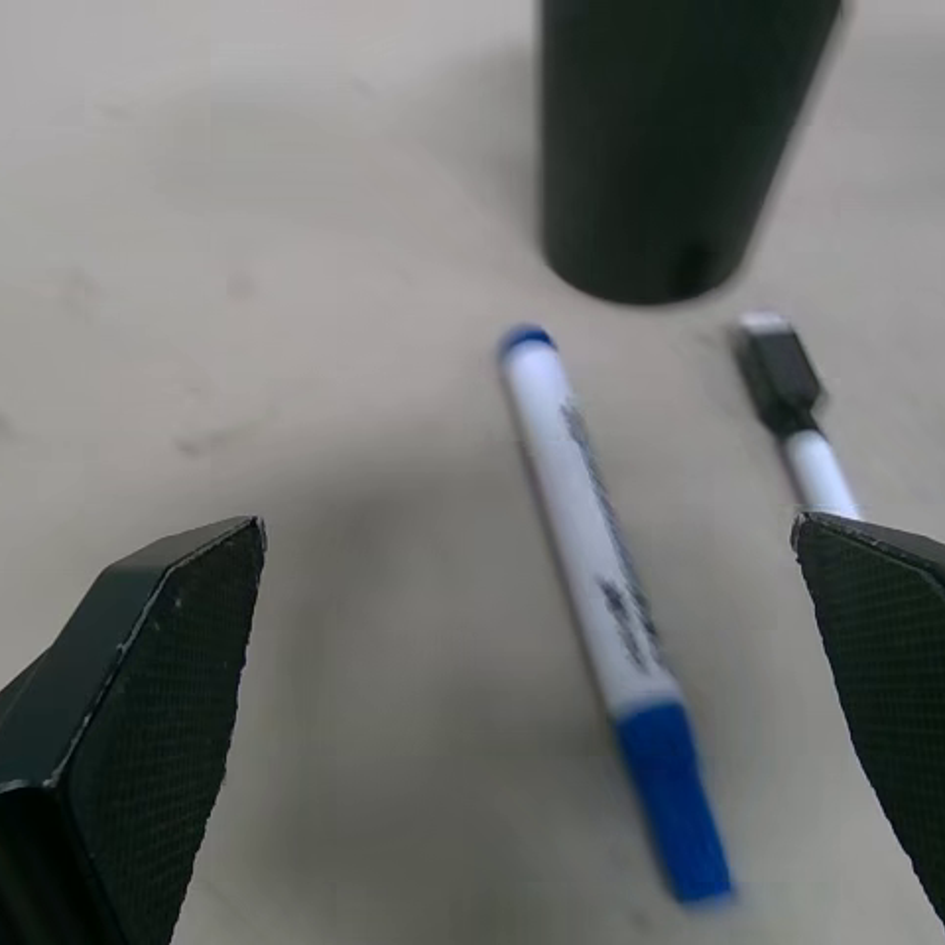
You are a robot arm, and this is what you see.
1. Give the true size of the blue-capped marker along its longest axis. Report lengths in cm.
12.1cm
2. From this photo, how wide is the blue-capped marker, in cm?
1.3cm
